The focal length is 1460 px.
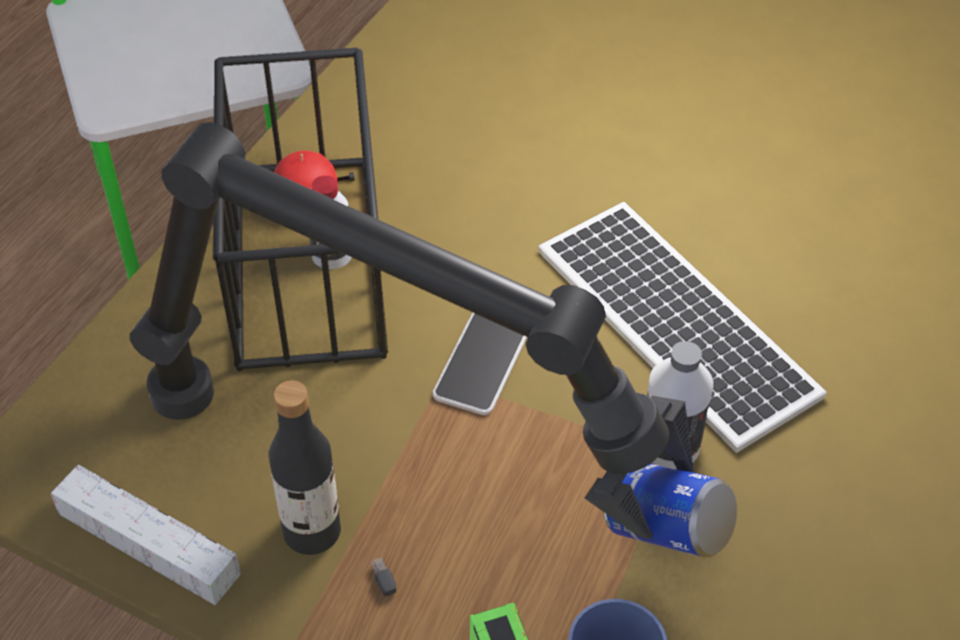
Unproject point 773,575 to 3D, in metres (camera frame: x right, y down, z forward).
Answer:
(0.296, 0.258, 1.476)

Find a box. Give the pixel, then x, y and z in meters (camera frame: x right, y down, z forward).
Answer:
[147, 534], at (-0.331, 0.214, 1.458)

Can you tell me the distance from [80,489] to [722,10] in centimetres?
112.3

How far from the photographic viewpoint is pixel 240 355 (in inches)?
64.04

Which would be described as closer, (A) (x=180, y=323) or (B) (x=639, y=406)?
(B) (x=639, y=406)

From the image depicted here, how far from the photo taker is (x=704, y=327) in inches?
65.53

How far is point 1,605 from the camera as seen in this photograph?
2.51m

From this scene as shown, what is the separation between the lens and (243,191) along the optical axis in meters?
1.28

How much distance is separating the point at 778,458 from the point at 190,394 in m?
0.64

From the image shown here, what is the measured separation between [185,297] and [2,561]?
51.90 inches

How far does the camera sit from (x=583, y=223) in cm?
177.4

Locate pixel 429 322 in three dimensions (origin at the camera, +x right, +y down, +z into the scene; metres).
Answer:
(-0.058, 0.003, 1.690)

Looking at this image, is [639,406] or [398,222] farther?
[398,222]

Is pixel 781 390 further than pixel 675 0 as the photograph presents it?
No

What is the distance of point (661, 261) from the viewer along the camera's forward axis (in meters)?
1.73

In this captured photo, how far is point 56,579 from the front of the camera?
2542 mm

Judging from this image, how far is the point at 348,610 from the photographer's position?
1447mm

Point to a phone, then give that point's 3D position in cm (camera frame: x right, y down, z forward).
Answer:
[479, 366], at (-0.1, 5.2, 163.7)

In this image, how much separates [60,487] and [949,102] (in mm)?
1231
